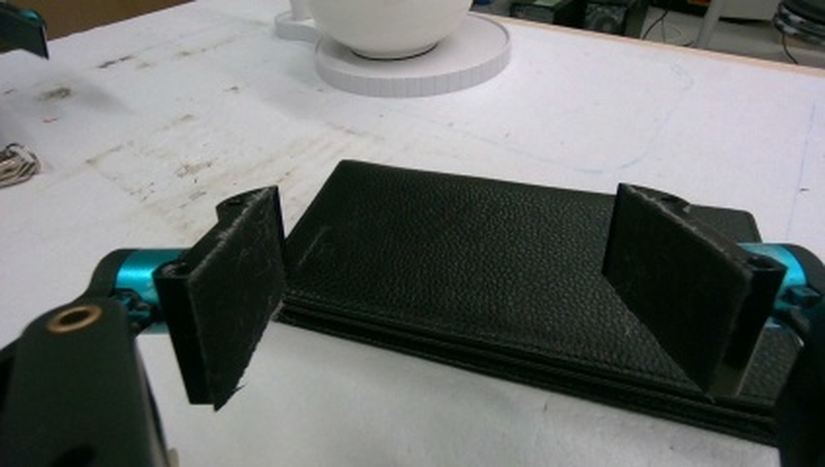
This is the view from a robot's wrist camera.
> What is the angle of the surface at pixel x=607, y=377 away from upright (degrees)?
12
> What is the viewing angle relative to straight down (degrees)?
47
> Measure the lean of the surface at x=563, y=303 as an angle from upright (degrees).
87
